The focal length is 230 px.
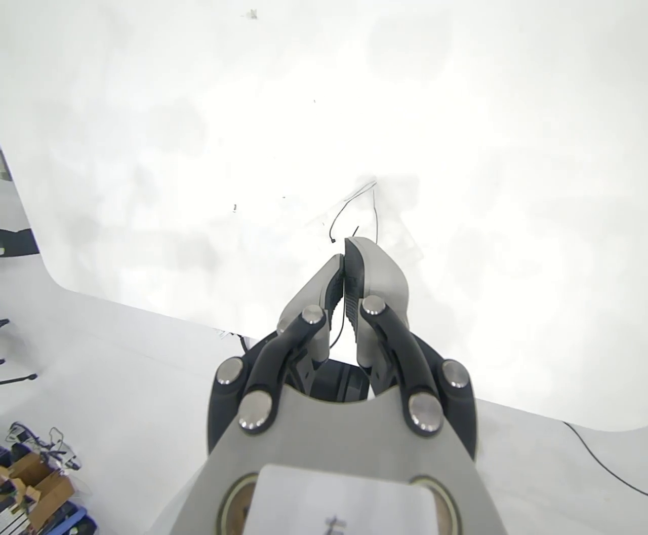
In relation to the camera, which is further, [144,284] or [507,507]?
[507,507]

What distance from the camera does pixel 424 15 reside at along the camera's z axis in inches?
7.83

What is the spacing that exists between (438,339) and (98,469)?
4.14 m

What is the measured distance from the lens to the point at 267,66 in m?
0.25

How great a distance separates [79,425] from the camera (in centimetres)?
222.3

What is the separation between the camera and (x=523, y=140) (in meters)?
0.20

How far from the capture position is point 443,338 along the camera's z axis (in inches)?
11.00

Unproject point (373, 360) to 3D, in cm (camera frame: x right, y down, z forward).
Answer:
(1.2, 4.4, 8.9)

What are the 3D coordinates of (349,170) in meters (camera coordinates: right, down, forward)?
(0.006, -0.090, 0.255)

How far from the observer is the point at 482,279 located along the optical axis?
0.814 ft

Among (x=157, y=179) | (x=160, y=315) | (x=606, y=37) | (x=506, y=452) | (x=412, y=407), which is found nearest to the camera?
(x=412, y=407)

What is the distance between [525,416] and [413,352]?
138.5 centimetres

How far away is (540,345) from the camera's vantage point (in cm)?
25.0

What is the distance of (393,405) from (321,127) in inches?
10.29

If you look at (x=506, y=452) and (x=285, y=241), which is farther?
(x=506, y=452)

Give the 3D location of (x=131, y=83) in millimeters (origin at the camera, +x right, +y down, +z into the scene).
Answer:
(-276, -217, 294)

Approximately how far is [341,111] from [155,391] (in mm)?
2422

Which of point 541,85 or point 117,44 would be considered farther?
point 117,44

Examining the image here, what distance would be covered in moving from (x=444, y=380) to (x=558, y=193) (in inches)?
9.36

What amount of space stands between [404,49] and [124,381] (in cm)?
270.2

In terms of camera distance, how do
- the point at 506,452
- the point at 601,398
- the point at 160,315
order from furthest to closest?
1. the point at 160,315
2. the point at 506,452
3. the point at 601,398

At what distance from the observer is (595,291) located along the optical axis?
0.22 metres

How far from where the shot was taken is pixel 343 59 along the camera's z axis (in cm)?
22.5
